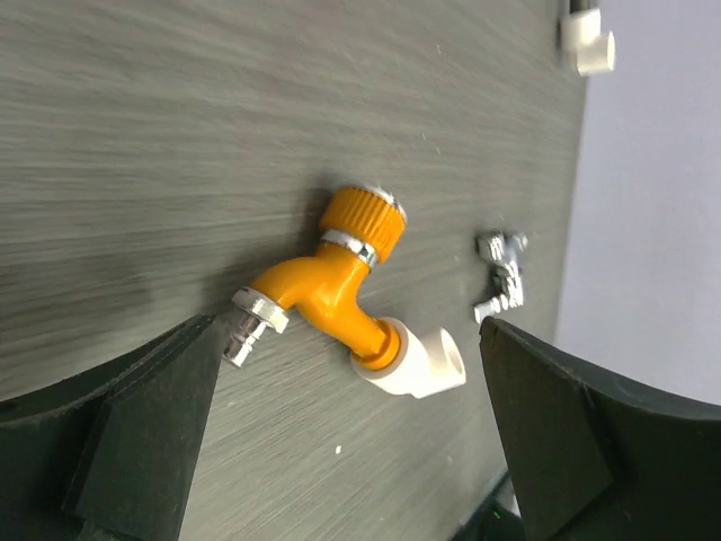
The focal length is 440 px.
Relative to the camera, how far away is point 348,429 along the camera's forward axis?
0.269 m

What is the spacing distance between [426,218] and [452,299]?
8.5 cm

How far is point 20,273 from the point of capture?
124mm

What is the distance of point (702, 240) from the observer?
582 millimetres

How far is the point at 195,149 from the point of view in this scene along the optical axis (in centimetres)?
16.1

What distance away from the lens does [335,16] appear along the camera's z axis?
205mm

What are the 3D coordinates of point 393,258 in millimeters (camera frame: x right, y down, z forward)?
(20, -9, 279)

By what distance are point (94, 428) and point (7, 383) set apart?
7.4cm

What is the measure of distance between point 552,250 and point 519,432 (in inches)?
20.63

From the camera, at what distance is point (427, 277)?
0.318m

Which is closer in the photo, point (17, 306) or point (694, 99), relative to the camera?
point (17, 306)

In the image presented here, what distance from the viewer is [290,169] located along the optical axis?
19.9 centimetres

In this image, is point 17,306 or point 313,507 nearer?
point 17,306

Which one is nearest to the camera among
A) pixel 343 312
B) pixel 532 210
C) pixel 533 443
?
pixel 533 443

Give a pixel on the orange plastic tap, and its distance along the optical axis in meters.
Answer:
[327, 287], 0.192 meters

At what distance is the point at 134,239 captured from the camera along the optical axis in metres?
0.148

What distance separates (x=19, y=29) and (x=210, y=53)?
0.058 meters

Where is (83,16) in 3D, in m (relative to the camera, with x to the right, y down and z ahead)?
(-0.080, -0.074, 0.126)
